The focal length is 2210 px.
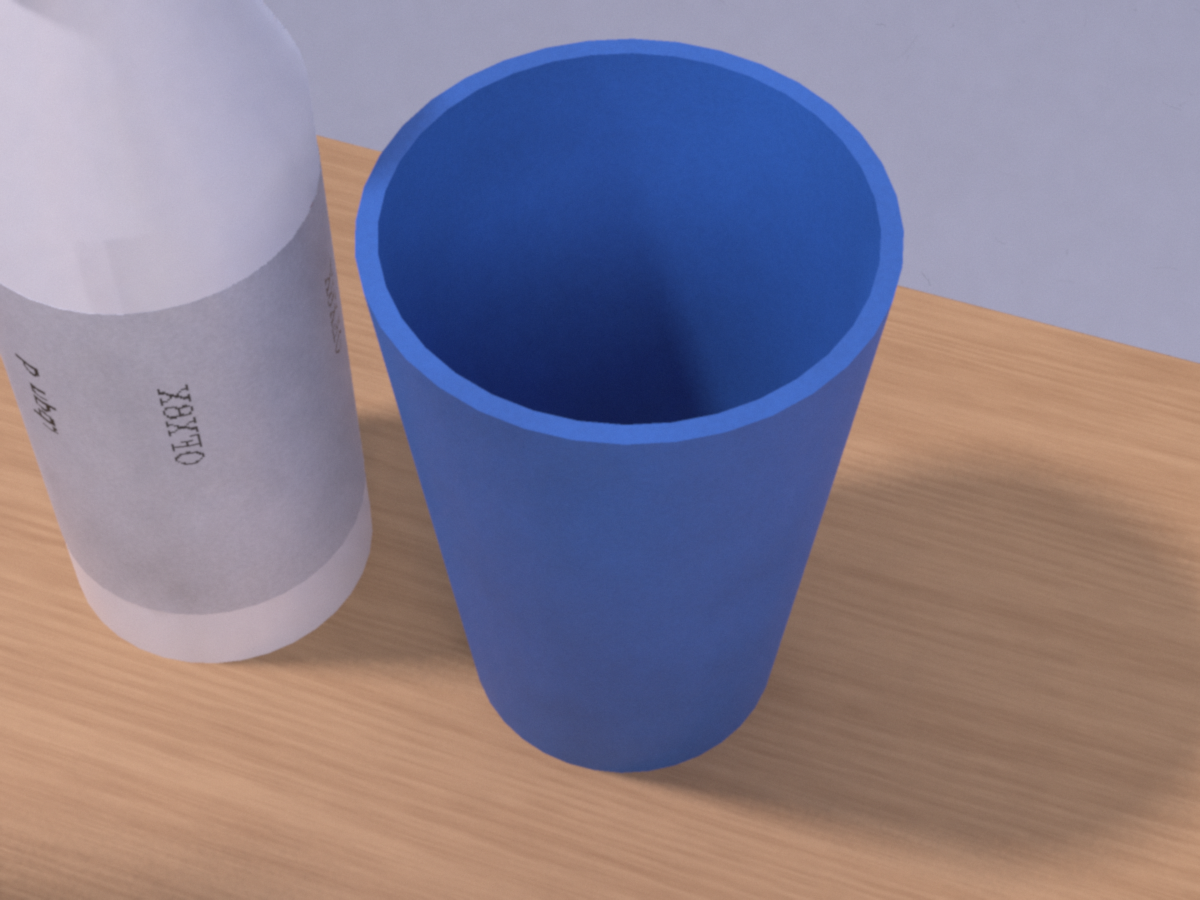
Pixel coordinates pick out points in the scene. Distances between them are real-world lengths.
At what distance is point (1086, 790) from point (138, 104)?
18.5 centimetres

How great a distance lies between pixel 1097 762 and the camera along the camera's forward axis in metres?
0.358

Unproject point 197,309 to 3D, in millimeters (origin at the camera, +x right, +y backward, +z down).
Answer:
(-55, -301, -19)

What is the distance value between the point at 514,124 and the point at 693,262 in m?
0.039

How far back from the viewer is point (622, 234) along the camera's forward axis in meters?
0.335

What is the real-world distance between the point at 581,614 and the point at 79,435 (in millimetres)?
79

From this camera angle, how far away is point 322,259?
320 millimetres

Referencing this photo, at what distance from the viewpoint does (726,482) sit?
11.07 inches

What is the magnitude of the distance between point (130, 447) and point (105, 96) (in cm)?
6.3

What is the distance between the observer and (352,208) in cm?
43.2

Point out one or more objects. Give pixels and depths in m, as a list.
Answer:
- cup [627, 308]: 0.346 m

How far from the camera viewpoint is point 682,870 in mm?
346

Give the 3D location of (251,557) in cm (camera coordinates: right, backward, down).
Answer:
(-5.5, -34.8, 1.7)

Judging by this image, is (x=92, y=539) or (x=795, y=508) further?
(x=92, y=539)

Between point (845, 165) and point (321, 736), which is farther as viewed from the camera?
point (321, 736)

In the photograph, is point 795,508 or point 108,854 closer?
point 795,508

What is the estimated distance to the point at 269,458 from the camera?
333mm

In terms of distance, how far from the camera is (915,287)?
1.287 meters
